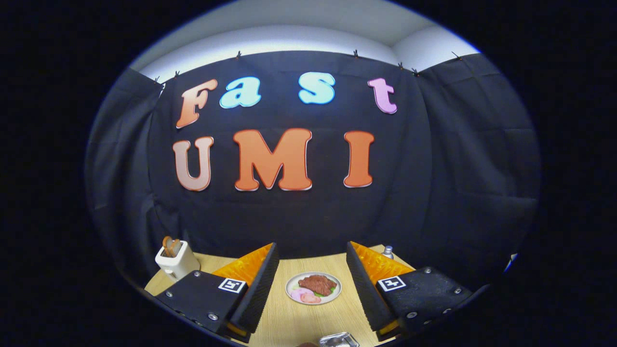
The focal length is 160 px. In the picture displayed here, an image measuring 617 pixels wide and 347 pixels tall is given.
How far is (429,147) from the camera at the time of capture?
2.623ft

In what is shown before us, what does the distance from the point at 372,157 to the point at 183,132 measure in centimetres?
104.4

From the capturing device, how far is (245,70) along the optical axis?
2.005 feet

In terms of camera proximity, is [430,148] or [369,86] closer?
[369,86]

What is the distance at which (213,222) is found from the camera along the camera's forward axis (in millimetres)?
710

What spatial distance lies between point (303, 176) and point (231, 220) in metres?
0.462

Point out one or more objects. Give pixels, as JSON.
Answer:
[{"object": "table", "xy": [299, 322]}]

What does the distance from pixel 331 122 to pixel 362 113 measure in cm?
18.4

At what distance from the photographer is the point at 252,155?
2.253 ft

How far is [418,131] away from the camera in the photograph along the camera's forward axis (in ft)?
2.530

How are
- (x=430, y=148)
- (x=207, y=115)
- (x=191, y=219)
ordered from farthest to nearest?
(x=430, y=148) → (x=191, y=219) → (x=207, y=115)

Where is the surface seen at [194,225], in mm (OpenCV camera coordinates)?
(-699, 308, 702)

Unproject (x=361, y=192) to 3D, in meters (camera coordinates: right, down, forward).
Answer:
(0.251, 0.076, 0.785)

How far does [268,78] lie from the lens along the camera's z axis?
0.636 metres

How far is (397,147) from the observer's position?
782 mm

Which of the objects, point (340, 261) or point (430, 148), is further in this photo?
point (430, 148)

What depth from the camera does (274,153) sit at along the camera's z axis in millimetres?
698

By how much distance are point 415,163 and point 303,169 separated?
66.5 centimetres
